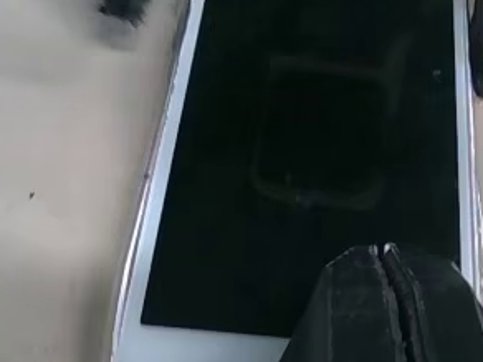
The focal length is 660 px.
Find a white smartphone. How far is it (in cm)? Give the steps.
Location: (316, 138)
Edges: (154, 153), (475, 199)
Span in the image = √((475 - 154)² + (199 - 153)²) = 324 px
Actual span ≈ 5.5 cm
Depth = focal length × actual span / span in the image = 660 × 5.5 / 324 = 11.2 cm
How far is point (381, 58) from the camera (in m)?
0.124
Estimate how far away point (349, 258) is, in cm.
9.2
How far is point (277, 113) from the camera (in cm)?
11.7
